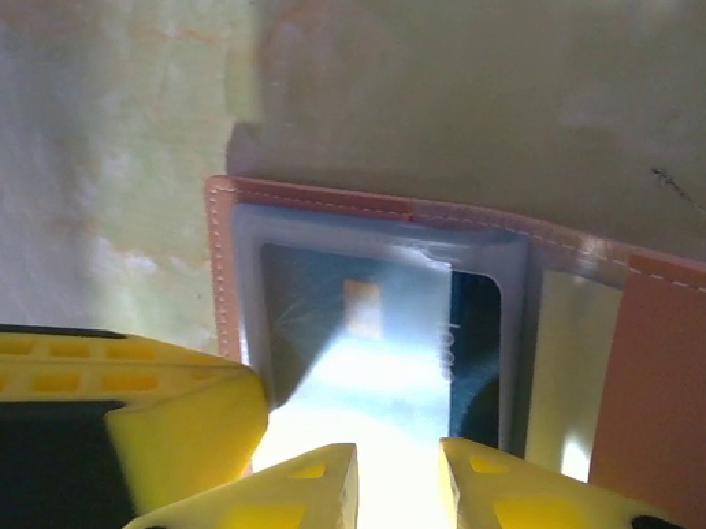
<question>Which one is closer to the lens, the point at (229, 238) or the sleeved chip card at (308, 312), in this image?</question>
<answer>the sleeved chip card at (308, 312)</answer>
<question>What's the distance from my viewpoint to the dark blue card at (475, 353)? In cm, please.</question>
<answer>9 centimetres</answer>
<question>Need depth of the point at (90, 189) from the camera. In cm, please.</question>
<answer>18 centimetres</answer>
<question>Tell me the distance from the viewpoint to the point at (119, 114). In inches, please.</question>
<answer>6 inches</answer>
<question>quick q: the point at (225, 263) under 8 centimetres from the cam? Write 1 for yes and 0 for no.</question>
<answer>0</answer>
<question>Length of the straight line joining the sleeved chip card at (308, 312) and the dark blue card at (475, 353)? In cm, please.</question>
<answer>4 centimetres</answer>
